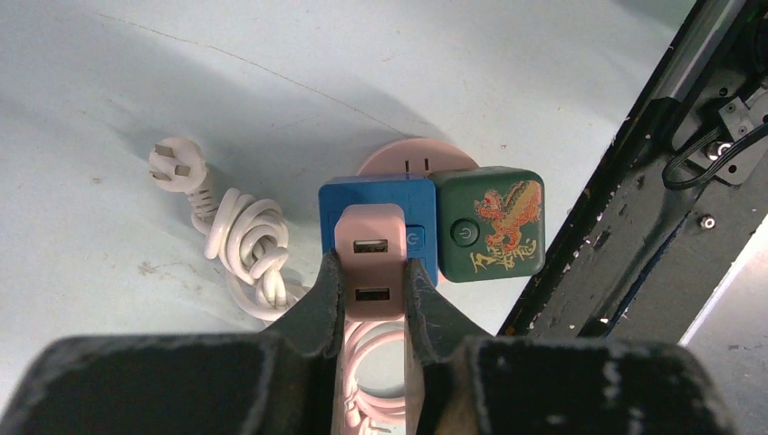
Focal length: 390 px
If I stand where the camera is, which way do I move my hand to go from the pink plug block at [369, 233] to the green dragon-printed cube at [489, 197], left or right?
right
If the green dragon-printed cube at [489, 197] and the pink plug block at [369, 233] swapped places, which one would move rightward in the picture, the pink plug block at [369, 233] or the green dragon-printed cube at [489, 197]?
the pink plug block
